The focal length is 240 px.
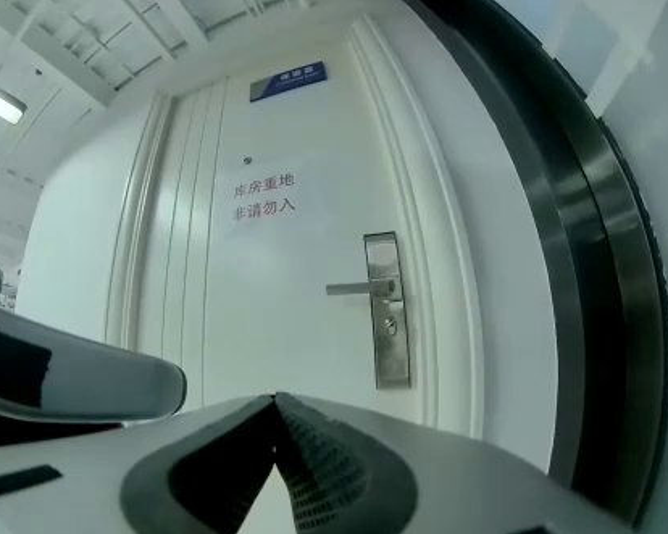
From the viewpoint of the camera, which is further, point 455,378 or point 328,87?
point 328,87

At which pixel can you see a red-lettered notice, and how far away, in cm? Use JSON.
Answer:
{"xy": [262, 199], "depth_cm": 65.1}

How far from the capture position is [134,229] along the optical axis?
0.668 m

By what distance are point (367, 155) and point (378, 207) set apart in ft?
0.529

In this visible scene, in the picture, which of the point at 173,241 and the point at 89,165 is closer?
the point at 173,241

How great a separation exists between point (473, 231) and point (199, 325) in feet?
2.319

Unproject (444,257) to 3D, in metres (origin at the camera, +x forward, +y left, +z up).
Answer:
(0.494, -0.225, 0.021)

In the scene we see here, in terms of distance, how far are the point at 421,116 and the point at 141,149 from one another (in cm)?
101.8

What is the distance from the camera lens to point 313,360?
51.7 centimetres

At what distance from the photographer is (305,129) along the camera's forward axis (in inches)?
27.52

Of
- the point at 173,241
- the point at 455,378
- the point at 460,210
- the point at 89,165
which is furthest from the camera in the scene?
the point at 89,165

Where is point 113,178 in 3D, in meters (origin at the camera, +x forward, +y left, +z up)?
(0.734, 0.899, 0.402)

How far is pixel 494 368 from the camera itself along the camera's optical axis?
434 mm

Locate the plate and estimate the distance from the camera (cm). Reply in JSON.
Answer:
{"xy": [384, 308], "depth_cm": 52.0}

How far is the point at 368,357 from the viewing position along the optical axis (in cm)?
50.1

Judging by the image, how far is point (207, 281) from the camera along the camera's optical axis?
1.997ft

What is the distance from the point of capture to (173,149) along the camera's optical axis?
796mm

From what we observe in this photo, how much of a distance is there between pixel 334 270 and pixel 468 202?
343 mm

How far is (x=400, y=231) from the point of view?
1.844ft
